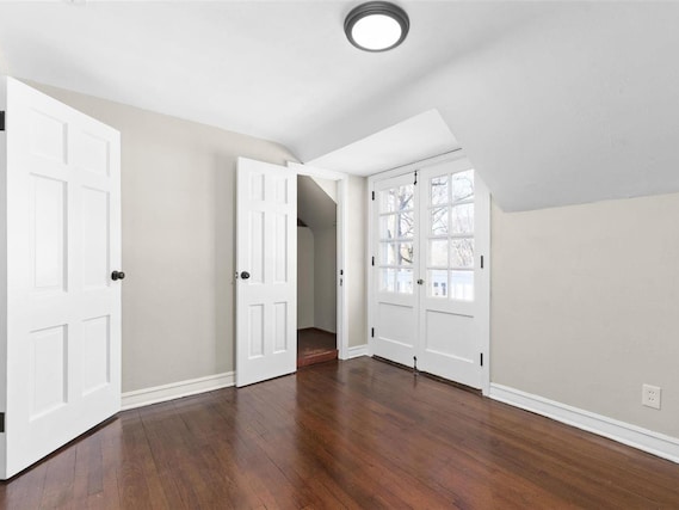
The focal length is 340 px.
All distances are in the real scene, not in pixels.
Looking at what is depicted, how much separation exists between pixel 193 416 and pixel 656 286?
10.1ft

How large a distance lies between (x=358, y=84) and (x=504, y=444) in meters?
2.41

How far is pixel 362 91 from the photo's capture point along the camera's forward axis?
91.1 inches

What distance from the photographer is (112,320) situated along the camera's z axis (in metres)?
2.40

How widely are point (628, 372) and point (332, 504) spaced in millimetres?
1892

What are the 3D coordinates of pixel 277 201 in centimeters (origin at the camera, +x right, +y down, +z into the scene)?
(-58, -51, 327)

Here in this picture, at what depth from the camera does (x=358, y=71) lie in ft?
6.85

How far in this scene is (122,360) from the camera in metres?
2.58

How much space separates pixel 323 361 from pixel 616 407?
8.21ft

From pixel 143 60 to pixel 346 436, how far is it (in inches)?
101

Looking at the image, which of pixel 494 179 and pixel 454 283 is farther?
pixel 454 283

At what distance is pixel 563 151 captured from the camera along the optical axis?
6.59 feet

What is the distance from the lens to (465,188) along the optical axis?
2975mm

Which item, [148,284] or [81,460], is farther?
[148,284]

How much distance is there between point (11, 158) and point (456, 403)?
123 inches

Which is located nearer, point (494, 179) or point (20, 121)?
point (20, 121)

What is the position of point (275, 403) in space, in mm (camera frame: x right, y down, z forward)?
(-490, 1136, 2656)

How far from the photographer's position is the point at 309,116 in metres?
2.77

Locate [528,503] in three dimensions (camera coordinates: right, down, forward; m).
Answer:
(0.85, 1.12, 1.51)

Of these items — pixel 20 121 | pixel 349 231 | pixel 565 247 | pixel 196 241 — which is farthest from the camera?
pixel 349 231

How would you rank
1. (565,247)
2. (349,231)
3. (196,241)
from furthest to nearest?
(349,231), (196,241), (565,247)

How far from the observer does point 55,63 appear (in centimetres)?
211

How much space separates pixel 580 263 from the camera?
7.33 feet
